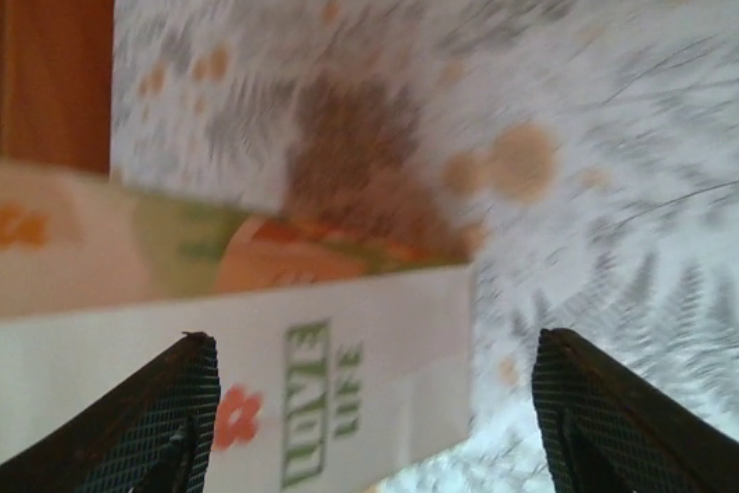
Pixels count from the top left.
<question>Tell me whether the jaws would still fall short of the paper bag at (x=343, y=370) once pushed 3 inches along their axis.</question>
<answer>yes</answer>
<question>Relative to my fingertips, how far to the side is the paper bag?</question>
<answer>left: 0.5 inches</answer>
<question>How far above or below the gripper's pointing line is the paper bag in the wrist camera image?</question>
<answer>down: 5.0 inches</answer>
